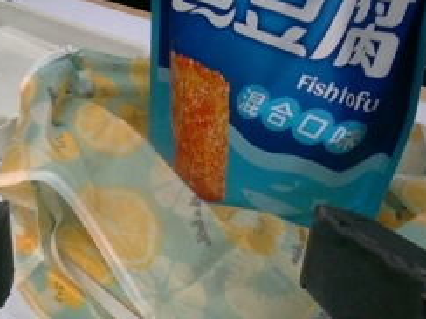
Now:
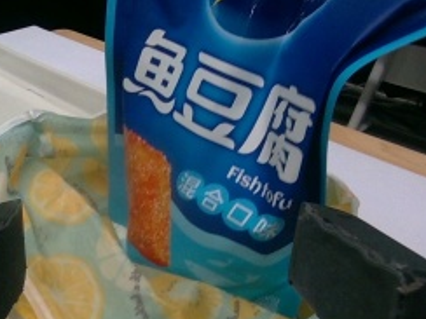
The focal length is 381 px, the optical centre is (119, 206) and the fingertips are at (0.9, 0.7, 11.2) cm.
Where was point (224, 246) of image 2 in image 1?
[292, 166]
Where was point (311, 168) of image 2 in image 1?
[407, 56]
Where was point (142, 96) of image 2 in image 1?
[195, 14]
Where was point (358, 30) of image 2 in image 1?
out of view
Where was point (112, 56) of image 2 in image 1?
out of view
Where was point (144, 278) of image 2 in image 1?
[204, 204]
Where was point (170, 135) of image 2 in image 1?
[230, 48]
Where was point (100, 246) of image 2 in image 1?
[154, 174]
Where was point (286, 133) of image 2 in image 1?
[376, 22]
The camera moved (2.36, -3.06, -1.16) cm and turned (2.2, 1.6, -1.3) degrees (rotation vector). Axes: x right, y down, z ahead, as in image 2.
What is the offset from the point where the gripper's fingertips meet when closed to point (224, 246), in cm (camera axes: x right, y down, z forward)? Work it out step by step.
Same point in image 1: (292, 166)
Lens distortion: small
With the camera's turn undone = (292, 166) rotated by (-2.2, -1.6, 1.3) degrees = (279, 185)
Shift in y = 185 - 246 = -61 px
Pixels from centre = 185 - 206 = -21 px
Depth = (focal length × move down - pixels from centre × move ahead) / shift = (381 × (-3.06) - (-21) × (-1.16)) / (-61) = (-1165.86 - 24.36) / (-61) = -1190.22 / (-61) = 19.5 cm
Right of the camera = (x - centre x) × depth / focal length = (224 - 119) × 19.5 / 381 = 5.4 cm
Down from the camera = (y - centre y) × depth / focal length = (246 - 206) × 19.5 / 381 = 2.0 cm
From the fingertips = (right, down, depth) - fingertips = (5.4, 2.0, 19.5) - (0.9, 0.7, 11.2) = (4.5, 1.3, 8.3) cm
If I closed now, would that point be between the fingertips? no
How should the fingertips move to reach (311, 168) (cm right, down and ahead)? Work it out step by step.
Same point in image 1: (407, 56)
Lens distortion: small
With the camera's turn undone = (407, 56) rotated by (-2.2, -1.6, 1.3) degrees = (390, 82)
Shift in y = 82 - 168 = -86 px
Pixels from centre = 82 - 206 = -124 px
Depth = (focal length × move down - pixels from centre × move ahead) / shift = (381 × (-3.06) - (-124) × (-1.16)) / (-86) = (-1165.86 - 143.84) / (-86) = -1309.7 / (-86) = 15.2 cm
Right of the camera = (x - centre x) × depth / focal length = (311 - 119) × 15.2 / 381 = 7.7 cm
Down from the camera = (y - centre y) × depth / focal length = (168 - 206) × 15.2 / 381 = -1.5 cm
From the fingertips = (right, down, depth) - fingertips = (7.7, -1.5, 15.2) - (0.9, 0.7, 11.2) = (6.8, -2.2, 4.0) cm
If I closed now, would that point be between the fingertips? no
